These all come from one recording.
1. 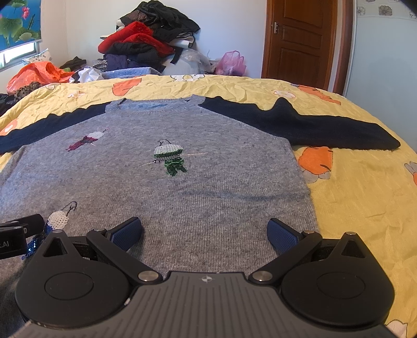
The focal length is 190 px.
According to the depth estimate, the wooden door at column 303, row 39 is 5 feet from the camera.
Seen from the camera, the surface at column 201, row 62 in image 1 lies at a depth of 5 feet.
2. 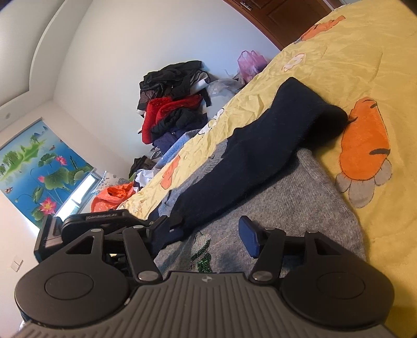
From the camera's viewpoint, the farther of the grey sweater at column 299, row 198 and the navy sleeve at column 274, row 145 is the navy sleeve.
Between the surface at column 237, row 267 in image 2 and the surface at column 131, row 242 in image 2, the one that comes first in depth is the surface at column 131, row 242 in image 2.
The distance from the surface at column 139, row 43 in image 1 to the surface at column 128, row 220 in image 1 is 6 feet.
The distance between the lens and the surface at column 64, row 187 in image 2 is 7 feet.
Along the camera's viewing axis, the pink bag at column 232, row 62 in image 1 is 6 feet out.
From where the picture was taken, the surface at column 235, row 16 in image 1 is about 5 feet away.
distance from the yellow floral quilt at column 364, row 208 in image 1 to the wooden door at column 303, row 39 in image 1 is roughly 8 feet
